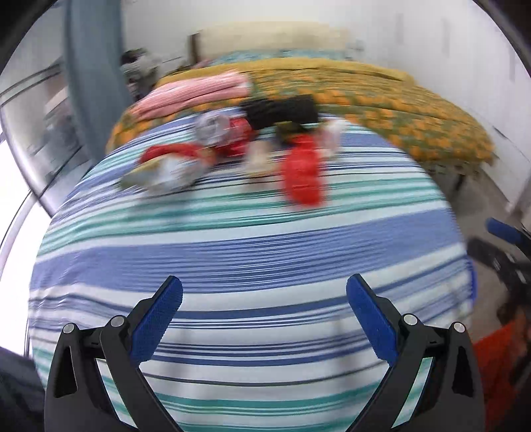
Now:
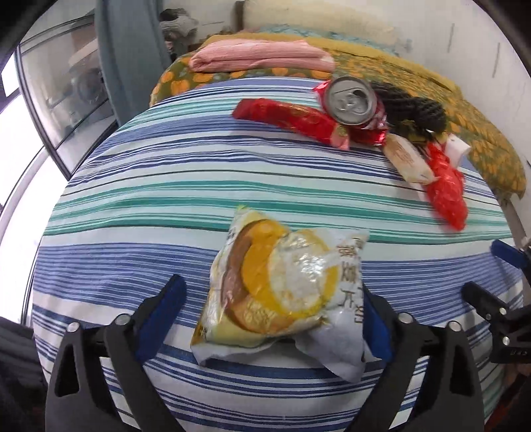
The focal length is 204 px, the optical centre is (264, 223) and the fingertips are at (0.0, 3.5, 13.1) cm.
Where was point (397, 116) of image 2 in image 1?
[270, 122]
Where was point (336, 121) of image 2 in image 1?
[201, 147]
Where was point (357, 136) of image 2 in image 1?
[225, 152]
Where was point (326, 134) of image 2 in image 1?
[194, 159]
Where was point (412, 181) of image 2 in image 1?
[259, 175]
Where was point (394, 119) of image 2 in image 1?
[269, 125]
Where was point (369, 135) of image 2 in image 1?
[232, 149]
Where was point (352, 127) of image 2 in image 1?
[215, 148]
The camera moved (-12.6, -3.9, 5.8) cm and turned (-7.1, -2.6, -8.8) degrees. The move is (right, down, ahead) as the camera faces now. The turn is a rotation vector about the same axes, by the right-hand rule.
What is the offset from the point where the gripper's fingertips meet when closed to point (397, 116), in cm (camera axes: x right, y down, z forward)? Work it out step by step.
In image 1: (270, 122)
Lens distortion: too large to triangulate
Estimated depth ≈ 18.4 cm
Right of the camera ≈ 16.3 cm
Down from the camera ≈ -13.0 cm
Offset = (right, down, depth) - fingertips = (16.3, -13.0, 18.4) - (0.0, 3.5, 13.1) = (16.3, -16.5, 5.3) cm
Would the fingertips close on that exact spot? no
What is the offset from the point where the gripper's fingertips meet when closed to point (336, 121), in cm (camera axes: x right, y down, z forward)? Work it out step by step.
In image 1: (201, 147)
Lens distortion: too large to triangulate
Estimated depth ≈ 17.8 cm
Right of the camera ≈ 7.2 cm
Down from the camera ≈ -10.2 cm
Offset = (right, down, depth) - fingertips = (7.2, -10.2, 17.8) - (0.0, 3.5, 13.1) = (7.2, -13.7, 4.7) cm
Would the fingertips close on that exact spot? no
